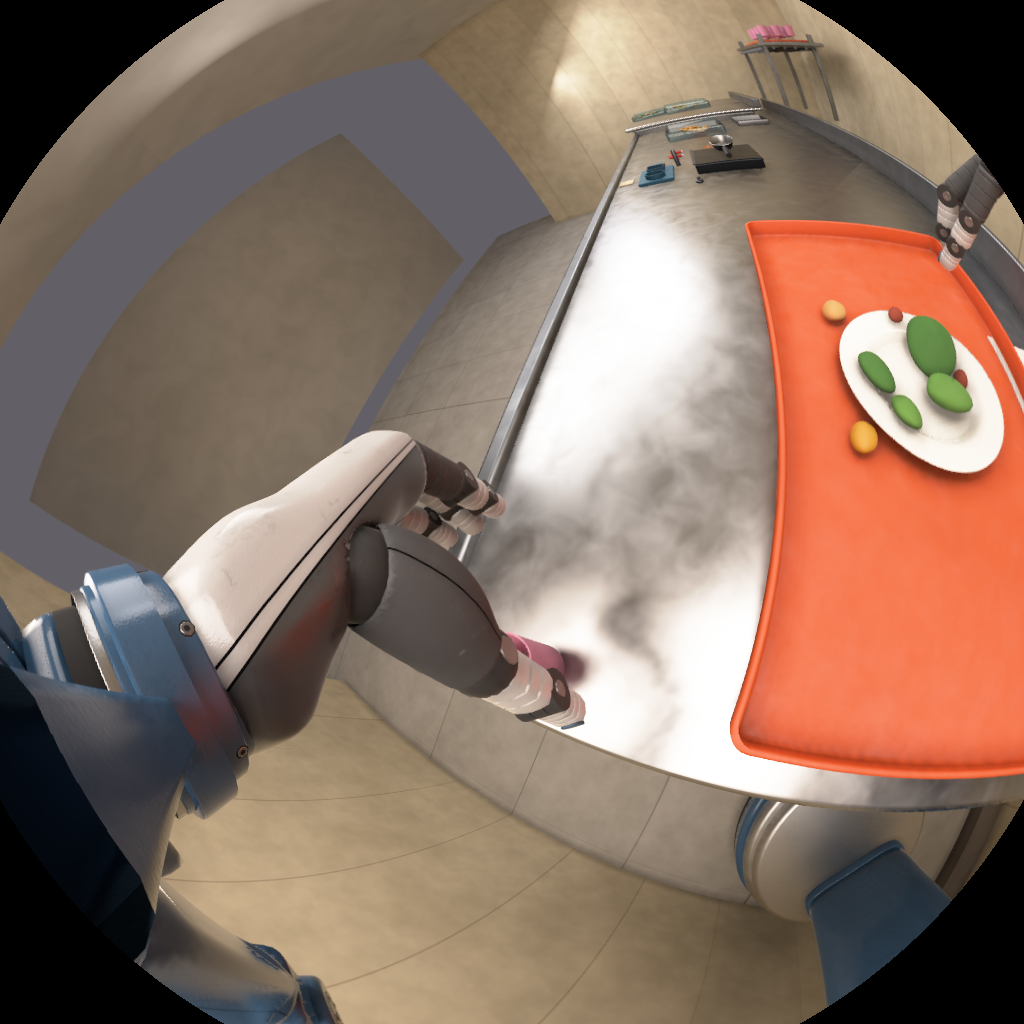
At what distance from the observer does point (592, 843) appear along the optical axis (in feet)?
2.826

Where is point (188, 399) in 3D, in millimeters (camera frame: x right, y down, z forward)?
(-2886, -1004, 2107)

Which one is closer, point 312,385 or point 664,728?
point 664,728

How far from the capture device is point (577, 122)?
1.939 meters

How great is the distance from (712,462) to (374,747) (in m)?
1.673

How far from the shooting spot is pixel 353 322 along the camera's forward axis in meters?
3.323

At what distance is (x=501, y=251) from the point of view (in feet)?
12.157

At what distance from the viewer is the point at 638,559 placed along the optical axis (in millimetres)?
387

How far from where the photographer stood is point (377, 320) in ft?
11.663

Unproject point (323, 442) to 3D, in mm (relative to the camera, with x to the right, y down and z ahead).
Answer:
(-1973, -727, 3299)

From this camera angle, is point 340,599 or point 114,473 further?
point 114,473

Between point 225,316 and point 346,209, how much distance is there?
2038mm

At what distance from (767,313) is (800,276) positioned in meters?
0.194

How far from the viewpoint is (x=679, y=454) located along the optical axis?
40.9cm

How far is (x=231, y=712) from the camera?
0.161ft

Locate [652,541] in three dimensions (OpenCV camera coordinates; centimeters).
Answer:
(16.2, 3.4, 38.6)

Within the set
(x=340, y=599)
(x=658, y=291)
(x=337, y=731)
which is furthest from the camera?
(x=337, y=731)

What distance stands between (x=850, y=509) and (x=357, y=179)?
214.87 inches

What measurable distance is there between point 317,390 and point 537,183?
3430 mm

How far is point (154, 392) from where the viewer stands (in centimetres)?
181.9

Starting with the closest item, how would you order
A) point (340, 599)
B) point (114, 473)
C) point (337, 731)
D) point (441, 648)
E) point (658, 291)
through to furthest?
point (340, 599), point (441, 648), point (658, 291), point (337, 731), point (114, 473)

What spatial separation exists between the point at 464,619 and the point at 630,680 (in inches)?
11.79

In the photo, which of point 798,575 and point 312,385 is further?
point 312,385
